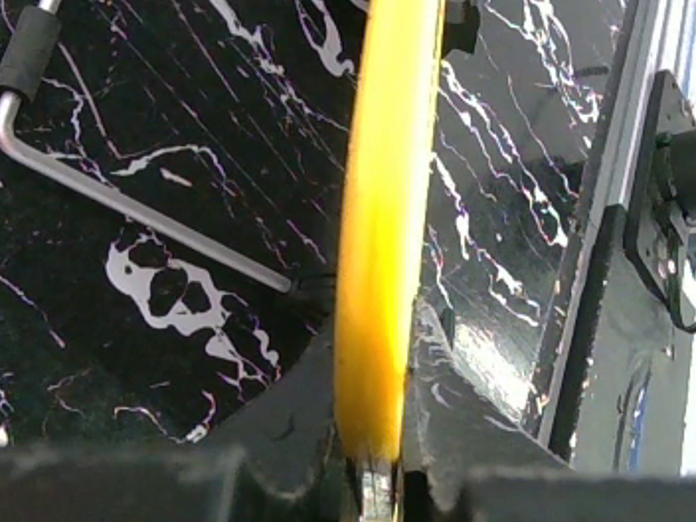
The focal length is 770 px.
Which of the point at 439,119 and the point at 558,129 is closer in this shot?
the point at 439,119

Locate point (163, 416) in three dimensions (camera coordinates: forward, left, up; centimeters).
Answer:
(22.4, 5.2, -4.4)

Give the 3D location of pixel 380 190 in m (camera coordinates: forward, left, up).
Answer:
(0.065, -0.003, 0.006)

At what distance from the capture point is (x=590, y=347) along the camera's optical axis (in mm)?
421

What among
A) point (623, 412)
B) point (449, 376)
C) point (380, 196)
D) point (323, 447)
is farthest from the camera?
point (623, 412)

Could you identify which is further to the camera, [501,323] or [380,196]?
[501,323]

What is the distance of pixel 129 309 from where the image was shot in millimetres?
222

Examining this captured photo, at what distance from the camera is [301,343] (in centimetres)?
26.8

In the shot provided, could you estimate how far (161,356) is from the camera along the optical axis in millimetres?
227

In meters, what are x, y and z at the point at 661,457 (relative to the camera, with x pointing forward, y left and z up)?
(0.457, -0.188, -0.118)

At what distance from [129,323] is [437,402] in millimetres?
142

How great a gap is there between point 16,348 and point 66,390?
1.7cm

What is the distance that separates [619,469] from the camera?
41.9 cm

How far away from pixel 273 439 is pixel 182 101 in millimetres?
182

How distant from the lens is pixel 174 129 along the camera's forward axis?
244 millimetres

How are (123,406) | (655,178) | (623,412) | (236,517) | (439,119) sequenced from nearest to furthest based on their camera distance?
(236,517), (123,406), (439,119), (623,412), (655,178)

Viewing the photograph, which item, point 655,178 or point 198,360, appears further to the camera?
point 655,178

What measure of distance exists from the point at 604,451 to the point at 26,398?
312 millimetres

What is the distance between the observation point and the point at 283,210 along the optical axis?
0.895ft

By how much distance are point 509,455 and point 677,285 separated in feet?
1.558

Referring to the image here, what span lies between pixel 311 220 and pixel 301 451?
0.662 ft

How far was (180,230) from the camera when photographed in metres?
0.239

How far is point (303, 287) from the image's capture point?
269 millimetres
